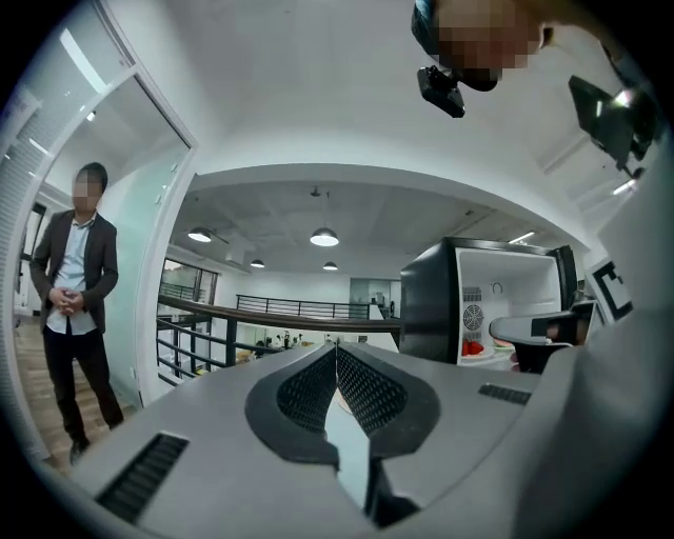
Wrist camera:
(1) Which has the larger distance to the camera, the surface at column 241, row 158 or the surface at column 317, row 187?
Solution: The surface at column 317, row 187.
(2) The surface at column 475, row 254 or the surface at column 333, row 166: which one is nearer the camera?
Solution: The surface at column 475, row 254.
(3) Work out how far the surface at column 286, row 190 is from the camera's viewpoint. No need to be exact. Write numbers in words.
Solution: Two thousand seven hundred ninety-four millimetres.
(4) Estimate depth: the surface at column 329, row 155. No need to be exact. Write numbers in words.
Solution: One thousand one hundred eighteen millimetres.
